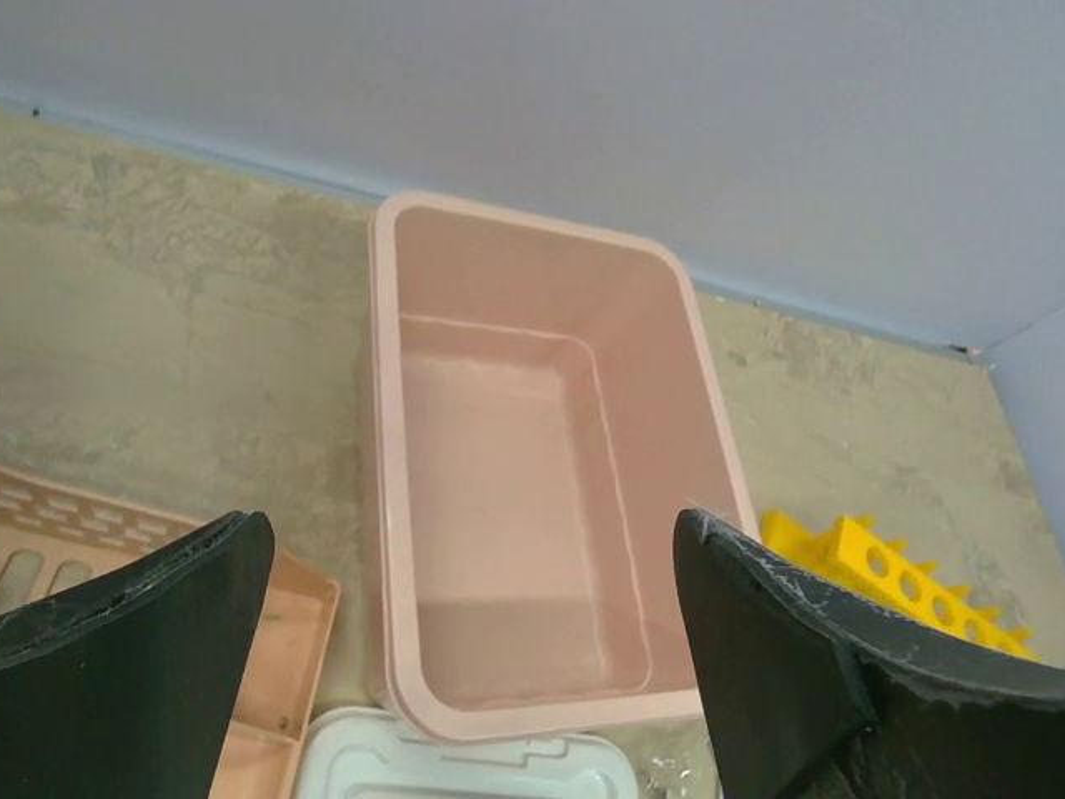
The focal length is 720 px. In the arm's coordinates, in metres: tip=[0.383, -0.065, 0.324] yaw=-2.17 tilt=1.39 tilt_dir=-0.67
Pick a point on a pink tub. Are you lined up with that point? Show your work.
Pink tub: pixel (546, 436)
Where the gripper would land if it went straight down: (272, 718)
Offset right in the image ≈ 0.168 m
Offset up in the image ≈ 0.209 m
Image right, in the arm's axes = (cos(yaw), sin(yaw)) = (cos(-2.17), sin(-2.17)) = (-0.564, -0.826)
Image up, in the arm's axes = (-sin(yaw), cos(yaw)) = (0.826, -0.564)
Move = offset right × image right + offset up × image up = 0.168 × (-0.564, -0.826) + 0.209 × (0.826, -0.564) = (0.078, -0.257) m
Target = tip + move = (0.383, -0.065) + (0.078, -0.257) = (0.461, -0.322) m
Distance to move = √(0.078² + (-0.257)²) = 0.269 m
Lined up (within 0.02 m)? 0.269 ≥ 0.02, so no
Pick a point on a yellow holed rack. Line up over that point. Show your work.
Yellow holed rack: pixel (846, 556)
Where the gripper would land if it went straight down: (272, 718)
Offset right in the image ≈ 0.358 m
Offset up in the image ≈ 0.115 m
Image right, in the arm's axes = (cos(yaw), sin(yaw)) = (cos(-2.17), sin(-2.17)) = (-0.564, -0.826)
Image up, in the arm's axes = (-sin(yaw), cos(yaw)) = (0.826, -0.564)
Move = offset right × image right + offset up × image up = 0.358 × (-0.564, -0.826) + 0.115 × (0.826, -0.564) = (-0.107, -0.361) m
Target = tip + move = (0.383, -0.065) + (-0.107, -0.361) = (0.276, -0.426) m
Distance to move = √((-0.107)² + (-0.361)²) = 0.377 m
Lined up before the move (within 0.02 m)? 0.377 ≥ 0.02, so no
